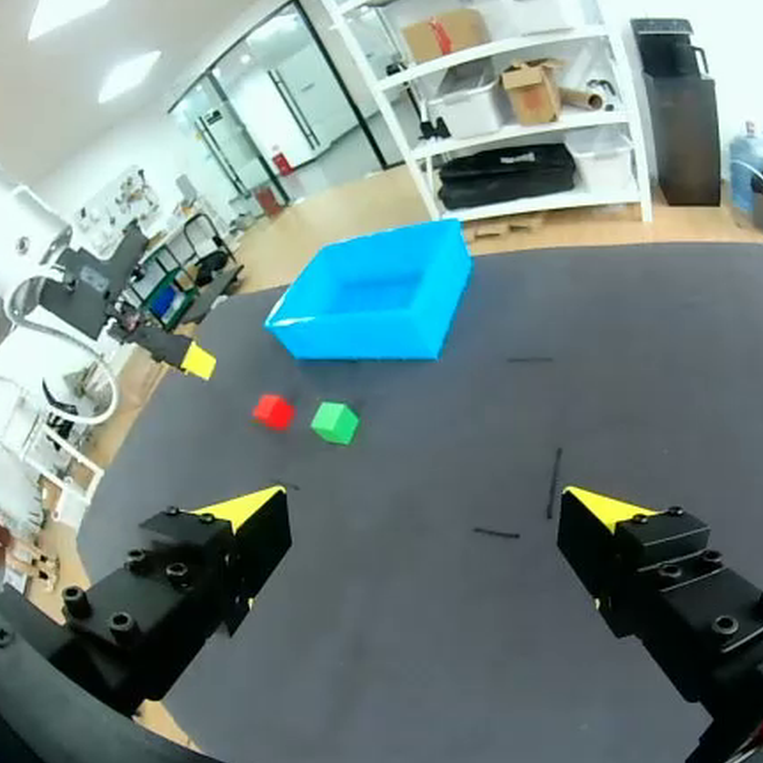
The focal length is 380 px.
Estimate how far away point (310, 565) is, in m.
0.28
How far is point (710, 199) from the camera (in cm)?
139.5
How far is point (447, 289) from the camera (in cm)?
39.9
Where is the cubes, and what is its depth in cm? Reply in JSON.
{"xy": [331, 423], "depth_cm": 34.5}
